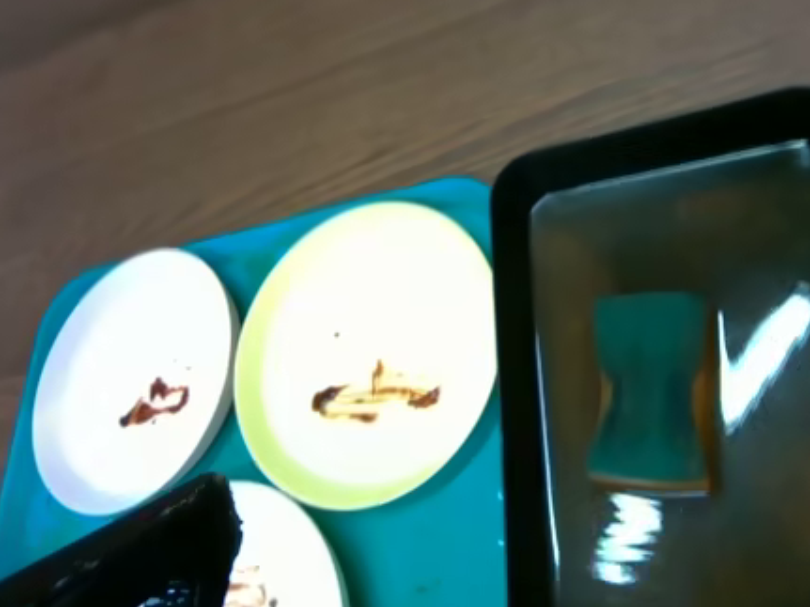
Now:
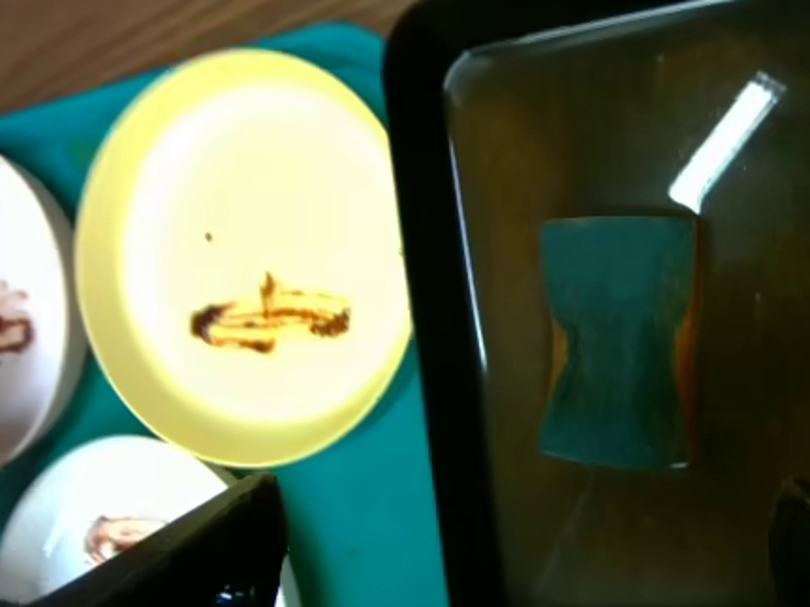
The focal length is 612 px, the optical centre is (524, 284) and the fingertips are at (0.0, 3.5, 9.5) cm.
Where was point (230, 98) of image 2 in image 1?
[372, 230]
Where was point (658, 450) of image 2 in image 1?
[682, 466]
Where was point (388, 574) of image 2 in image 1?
out of view
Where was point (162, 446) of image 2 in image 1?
[274, 491]
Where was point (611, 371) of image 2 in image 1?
[645, 407]
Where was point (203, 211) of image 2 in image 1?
[334, 315]
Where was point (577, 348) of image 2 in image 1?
[619, 393]
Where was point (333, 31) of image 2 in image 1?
[452, 181]
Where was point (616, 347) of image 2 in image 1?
[648, 388]
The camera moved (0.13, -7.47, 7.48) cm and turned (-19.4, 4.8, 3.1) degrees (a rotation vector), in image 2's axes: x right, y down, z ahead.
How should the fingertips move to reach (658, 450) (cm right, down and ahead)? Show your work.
Match in image 1: (682, 466)
Lens distortion: small
Without the rotation = (682, 466) rotated by (19.4, -4.8, -3.1) degrees = (627, 245)
Parallax in y = 245 - 450 = -205 px
Pixels from centre = 245 - 284 = -39 px
Depth = (focal length * move down - pixels from centre * move ahead) / parallax = (612 * (-7.47) - (-39) * 7.48) / (-205) = (-4571.64 - (-291.72)) / (-205) = -4279.92 / (-205) = 20.9 cm
Right of the camera = (x - centre x) * depth / focal length = (658 - 524) * 20.9 / 612 = 4.6 cm
Down from the camera = (y - centre y) * depth / focal length = (450 - 284) * 20.9 / 612 = 5.7 cm
Offset = (right, down, depth) - fingertips = (4.6, 5.7, 20.9) - (0.0, 3.5, 9.5) = (4.6, 2.2, 11.4) cm
If I closed now, would that point be between the fingertips? no
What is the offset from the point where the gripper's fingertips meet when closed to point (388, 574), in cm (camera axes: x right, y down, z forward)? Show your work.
Match in image 1: out of view, so can't triangulate
Depth by eye: about 27.5 cm
Right of the camera = (x - centre x) * depth / focal length = (388 - 524) * 27.5 / 612 = -6.1 cm
Down from the camera = (y - centre y) * depth / focal length = (574 - 284) * 27.5 / 612 = 13.0 cm
Offset = (right, down, depth) - fingertips = (-6.1, 13.0, 27.5) - (0.0, 3.5, 9.5) = (-6.1, 9.5, 18.0) cm
If I closed now, would that point be between the fingertips? no
